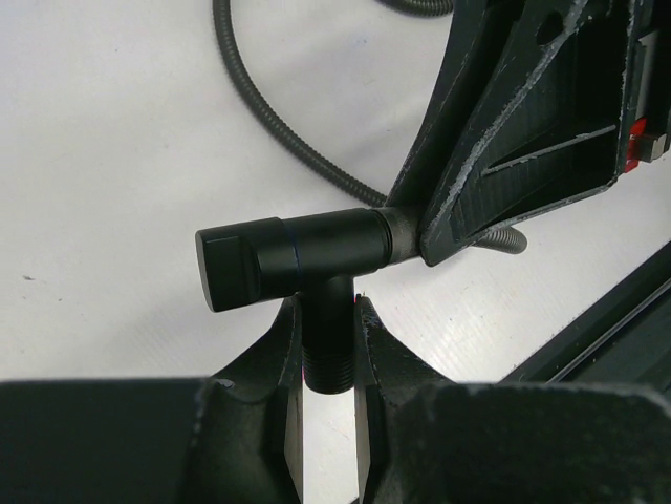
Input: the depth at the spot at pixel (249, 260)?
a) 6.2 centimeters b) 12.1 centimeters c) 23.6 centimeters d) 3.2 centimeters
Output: b
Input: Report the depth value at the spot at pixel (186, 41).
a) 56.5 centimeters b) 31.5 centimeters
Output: b
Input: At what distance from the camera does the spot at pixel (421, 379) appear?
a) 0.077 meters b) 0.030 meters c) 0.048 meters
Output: a
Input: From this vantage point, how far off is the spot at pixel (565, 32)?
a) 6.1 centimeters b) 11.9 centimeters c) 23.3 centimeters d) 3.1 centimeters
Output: b
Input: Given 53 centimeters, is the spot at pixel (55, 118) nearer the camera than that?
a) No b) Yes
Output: b
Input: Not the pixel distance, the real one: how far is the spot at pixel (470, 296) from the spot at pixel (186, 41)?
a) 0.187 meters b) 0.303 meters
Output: b
